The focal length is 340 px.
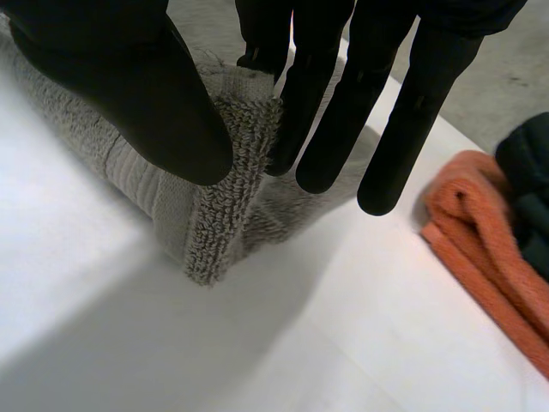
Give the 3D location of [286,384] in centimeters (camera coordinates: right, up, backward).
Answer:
(0.7, -8.7, -16.2)

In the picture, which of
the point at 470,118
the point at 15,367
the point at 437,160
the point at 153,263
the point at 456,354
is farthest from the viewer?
the point at 470,118

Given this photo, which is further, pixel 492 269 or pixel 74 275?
pixel 492 269

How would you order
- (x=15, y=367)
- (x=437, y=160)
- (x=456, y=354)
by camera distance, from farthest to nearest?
(x=437, y=160), (x=456, y=354), (x=15, y=367)

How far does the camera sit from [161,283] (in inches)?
6.47

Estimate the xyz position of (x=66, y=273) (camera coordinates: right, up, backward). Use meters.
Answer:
(-0.091, -0.031, -0.149)

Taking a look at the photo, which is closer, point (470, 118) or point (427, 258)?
point (427, 258)

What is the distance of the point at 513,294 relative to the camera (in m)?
0.260

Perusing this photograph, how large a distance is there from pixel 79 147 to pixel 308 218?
0.149 meters

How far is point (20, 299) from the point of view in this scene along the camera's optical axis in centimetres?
13.5

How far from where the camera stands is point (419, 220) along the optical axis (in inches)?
12.38

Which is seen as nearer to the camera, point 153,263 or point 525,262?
point 153,263

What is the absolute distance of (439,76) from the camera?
11.3 cm

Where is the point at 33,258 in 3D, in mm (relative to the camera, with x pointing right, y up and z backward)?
(-104, -24, -146)

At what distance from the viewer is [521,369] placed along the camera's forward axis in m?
0.249

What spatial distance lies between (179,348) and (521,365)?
10.09 inches

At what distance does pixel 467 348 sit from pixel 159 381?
0.210 meters

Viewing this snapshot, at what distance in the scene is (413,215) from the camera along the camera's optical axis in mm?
316

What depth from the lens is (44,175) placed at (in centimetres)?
17.2

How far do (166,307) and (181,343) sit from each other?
1.8 centimetres

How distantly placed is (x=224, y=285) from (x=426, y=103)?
127mm

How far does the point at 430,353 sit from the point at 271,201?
14.3cm

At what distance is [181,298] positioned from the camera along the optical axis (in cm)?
16.4
